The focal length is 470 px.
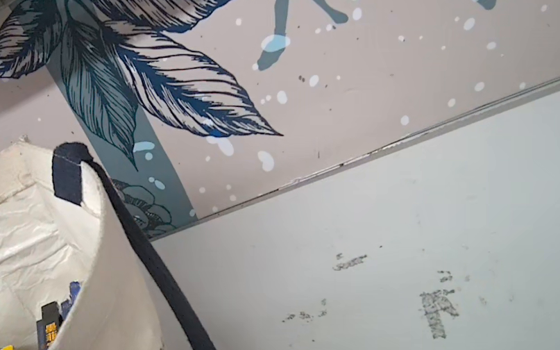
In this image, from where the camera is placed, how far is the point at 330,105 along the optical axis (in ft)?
2.02

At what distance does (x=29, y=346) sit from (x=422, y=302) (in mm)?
331

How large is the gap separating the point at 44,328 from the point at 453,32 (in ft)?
1.67

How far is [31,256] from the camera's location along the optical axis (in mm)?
334

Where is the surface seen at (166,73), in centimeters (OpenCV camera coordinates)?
(-13.7, -11.2, 56.8)

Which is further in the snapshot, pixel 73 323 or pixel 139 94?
pixel 139 94

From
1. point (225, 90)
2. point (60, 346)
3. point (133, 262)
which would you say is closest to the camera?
point (60, 346)

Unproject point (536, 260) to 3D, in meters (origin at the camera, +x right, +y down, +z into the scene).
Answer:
(0.191, 0.068, 0.425)

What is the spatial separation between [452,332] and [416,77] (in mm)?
308

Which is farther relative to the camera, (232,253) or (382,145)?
(382,145)

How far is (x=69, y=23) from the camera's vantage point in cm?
52.4

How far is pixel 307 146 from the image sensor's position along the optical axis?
0.64 metres

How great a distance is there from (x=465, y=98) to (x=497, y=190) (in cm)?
16.4

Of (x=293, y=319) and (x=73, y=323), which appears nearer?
(x=73, y=323)

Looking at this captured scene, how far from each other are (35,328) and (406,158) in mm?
427

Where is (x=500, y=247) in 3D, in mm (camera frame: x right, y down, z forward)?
(173, 61, 444)

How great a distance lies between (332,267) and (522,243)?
149 millimetres

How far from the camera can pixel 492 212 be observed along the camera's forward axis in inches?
18.89

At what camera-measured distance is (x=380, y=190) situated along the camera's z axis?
55.2cm

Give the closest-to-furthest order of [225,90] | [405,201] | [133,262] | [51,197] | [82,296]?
[82,296]
[133,262]
[51,197]
[405,201]
[225,90]

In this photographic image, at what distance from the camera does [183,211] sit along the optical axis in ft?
2.14

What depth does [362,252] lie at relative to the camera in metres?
0.49

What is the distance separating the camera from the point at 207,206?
0.65 metres
